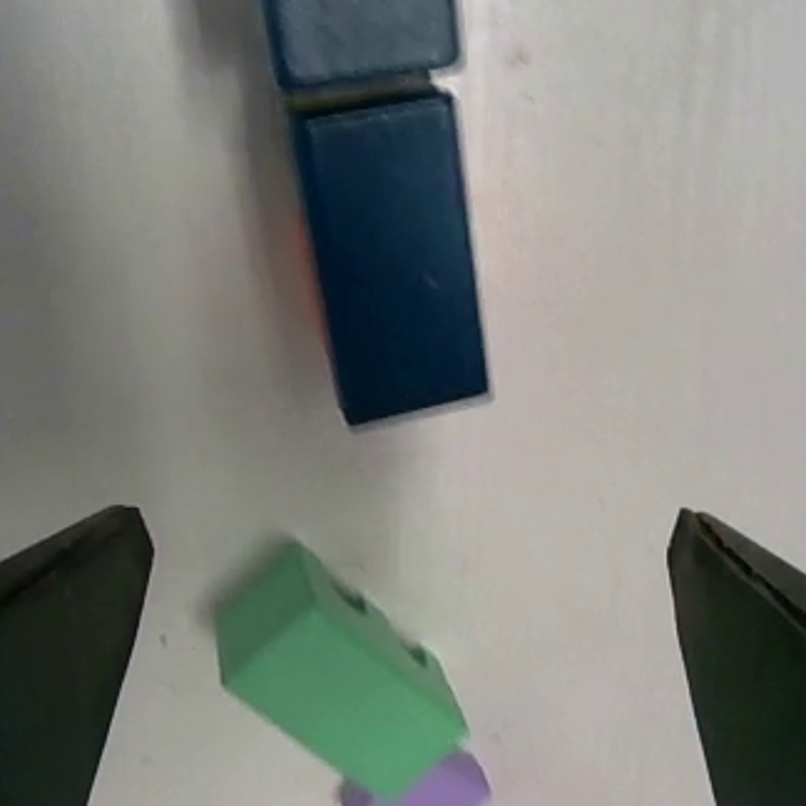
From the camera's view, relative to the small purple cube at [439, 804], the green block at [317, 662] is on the left.
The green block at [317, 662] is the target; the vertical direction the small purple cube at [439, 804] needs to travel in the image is up.
